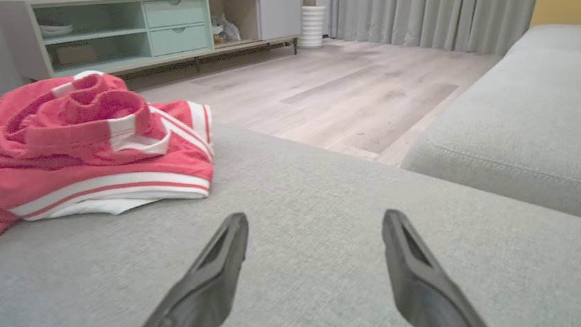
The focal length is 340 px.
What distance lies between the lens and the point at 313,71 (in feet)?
8.284

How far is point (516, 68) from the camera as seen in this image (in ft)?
2.858

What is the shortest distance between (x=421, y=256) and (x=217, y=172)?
0.960 feet

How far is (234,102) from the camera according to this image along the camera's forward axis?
6.156 feet

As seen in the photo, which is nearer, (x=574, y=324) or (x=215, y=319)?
(x=215, y=319)

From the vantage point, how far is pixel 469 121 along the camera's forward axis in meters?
0.555

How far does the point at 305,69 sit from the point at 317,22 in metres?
0.915

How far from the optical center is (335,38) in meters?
3.963

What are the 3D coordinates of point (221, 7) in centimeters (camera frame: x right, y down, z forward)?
(-52.3, -119.6, 276.8)

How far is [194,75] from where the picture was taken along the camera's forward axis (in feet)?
7.952

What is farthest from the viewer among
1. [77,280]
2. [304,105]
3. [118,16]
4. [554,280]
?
[118,16]

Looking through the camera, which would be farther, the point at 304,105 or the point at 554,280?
the point at 304,105

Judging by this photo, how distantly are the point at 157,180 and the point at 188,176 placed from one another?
26 mm

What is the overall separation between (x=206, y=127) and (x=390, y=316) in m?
0.271

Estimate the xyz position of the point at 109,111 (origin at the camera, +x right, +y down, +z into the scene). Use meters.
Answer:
(-0.158, -0.045, 0.312)

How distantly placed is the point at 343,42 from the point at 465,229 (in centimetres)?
374.4

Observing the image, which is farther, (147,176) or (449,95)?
(449,95)

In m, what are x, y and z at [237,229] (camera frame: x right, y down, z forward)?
(-0.015, 0.019, 0.100)

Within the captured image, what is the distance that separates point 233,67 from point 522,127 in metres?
2.331

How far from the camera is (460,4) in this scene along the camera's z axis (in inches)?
123.22

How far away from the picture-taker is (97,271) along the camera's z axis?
0.231 metres

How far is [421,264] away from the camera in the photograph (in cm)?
8.0

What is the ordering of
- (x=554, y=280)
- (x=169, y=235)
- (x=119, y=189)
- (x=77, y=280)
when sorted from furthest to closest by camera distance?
(x=119, y=189), (x=169, y=235), (x=77, y=280), (x=554, y=280)
